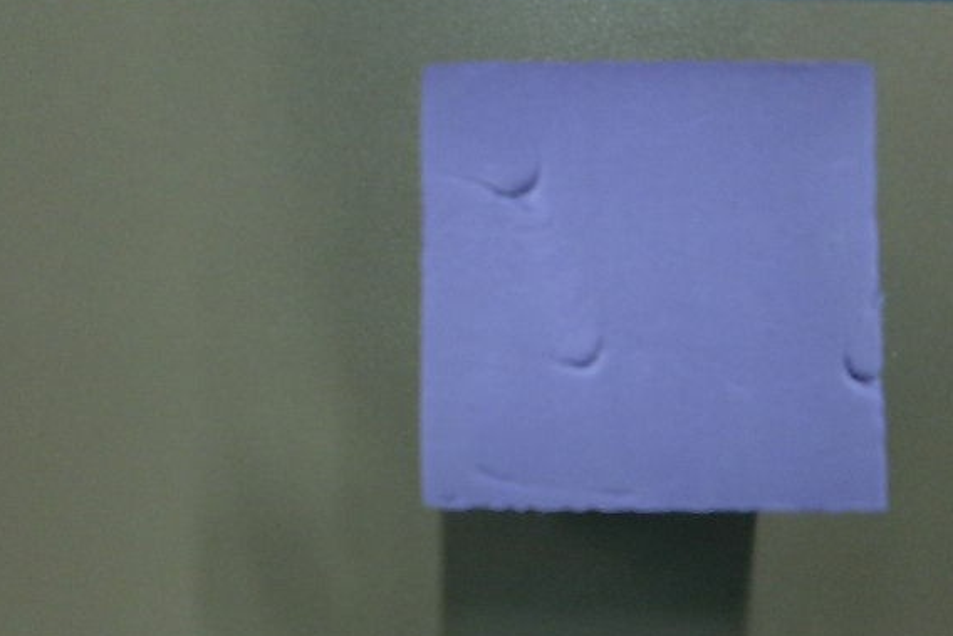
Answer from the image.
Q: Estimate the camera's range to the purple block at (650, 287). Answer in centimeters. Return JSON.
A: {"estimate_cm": 10}
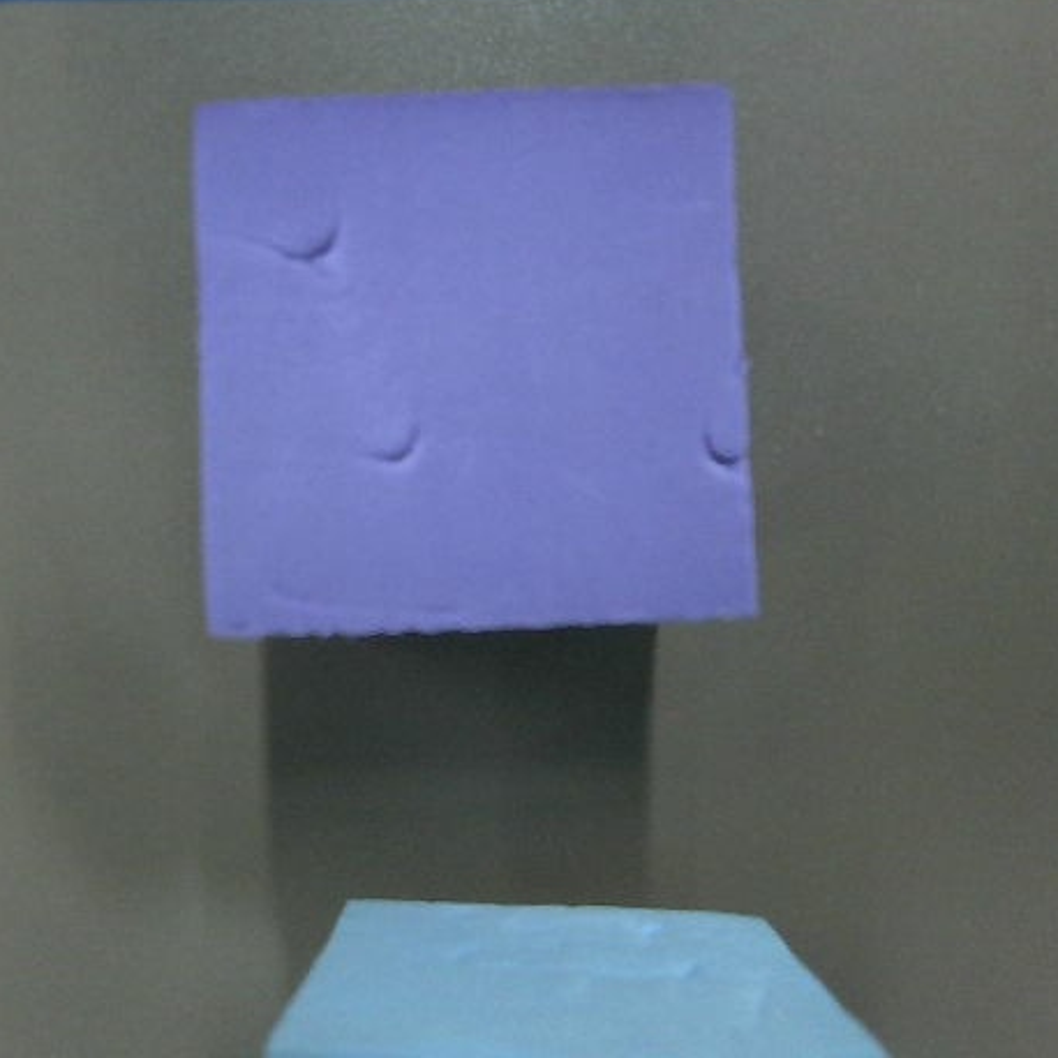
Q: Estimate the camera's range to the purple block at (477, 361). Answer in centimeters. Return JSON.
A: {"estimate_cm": 12}
